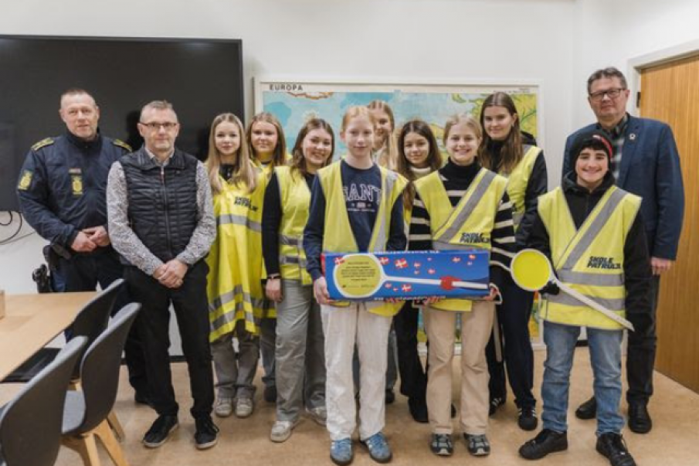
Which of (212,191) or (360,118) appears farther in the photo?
(212,191)

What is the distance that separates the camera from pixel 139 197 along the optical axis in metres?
2.29

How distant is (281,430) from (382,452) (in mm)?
512

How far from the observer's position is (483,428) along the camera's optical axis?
2.39 m

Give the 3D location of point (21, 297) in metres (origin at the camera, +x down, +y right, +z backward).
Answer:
(0.29, -1.46, -2.41)

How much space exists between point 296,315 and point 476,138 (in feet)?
3.74

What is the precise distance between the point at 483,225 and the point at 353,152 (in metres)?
0.62

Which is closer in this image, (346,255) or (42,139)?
(346,255)

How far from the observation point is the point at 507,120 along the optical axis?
255cm

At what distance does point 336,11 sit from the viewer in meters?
3.54

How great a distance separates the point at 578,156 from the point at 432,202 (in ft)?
2.01

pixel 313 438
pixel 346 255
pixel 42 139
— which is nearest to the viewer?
pixel 346 255

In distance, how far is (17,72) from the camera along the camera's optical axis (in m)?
3.19

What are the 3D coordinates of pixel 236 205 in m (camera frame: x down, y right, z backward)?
(-0.14, -0.55, -2.66)

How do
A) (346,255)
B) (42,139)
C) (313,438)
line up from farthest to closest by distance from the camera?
(42,139), (313,438), (346,255)

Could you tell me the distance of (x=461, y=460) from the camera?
2.34m

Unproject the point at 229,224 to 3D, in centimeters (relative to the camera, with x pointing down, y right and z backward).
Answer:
(-4, -59, -266)

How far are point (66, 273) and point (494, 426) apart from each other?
2253 millimetres

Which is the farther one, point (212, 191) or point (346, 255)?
point (212, 191)

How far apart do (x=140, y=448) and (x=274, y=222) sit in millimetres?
1186

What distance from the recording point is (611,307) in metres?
2.19

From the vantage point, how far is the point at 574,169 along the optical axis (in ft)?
7.63

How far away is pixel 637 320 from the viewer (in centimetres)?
219
